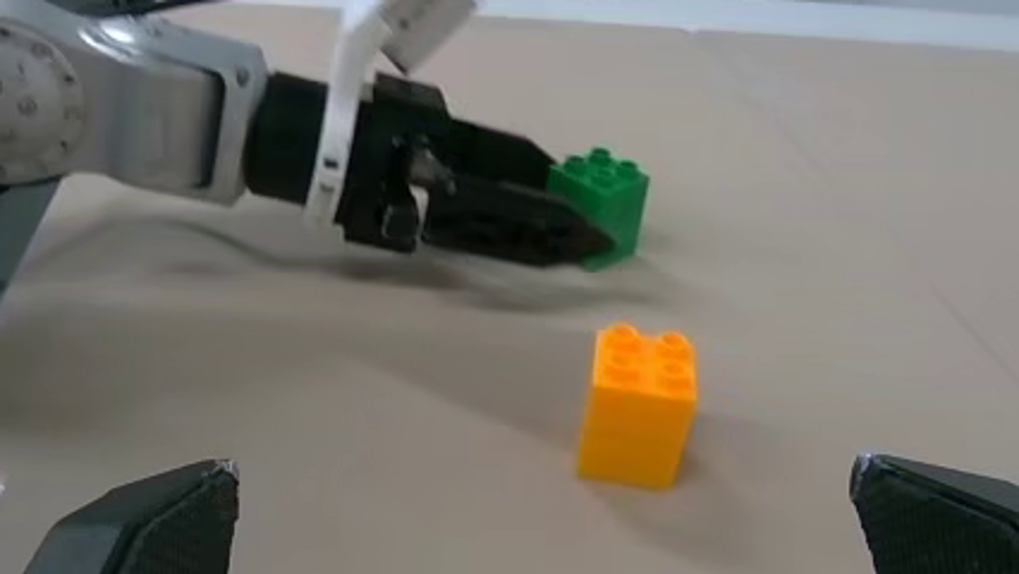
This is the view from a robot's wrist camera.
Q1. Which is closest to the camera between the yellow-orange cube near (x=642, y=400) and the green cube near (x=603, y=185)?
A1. the yellow-orange cube

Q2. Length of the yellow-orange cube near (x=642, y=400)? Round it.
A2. approx. 5 cm

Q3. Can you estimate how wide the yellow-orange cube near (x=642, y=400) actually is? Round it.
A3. approx. 3 cm

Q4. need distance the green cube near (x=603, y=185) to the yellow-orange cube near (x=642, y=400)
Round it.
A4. approx. 15 cm

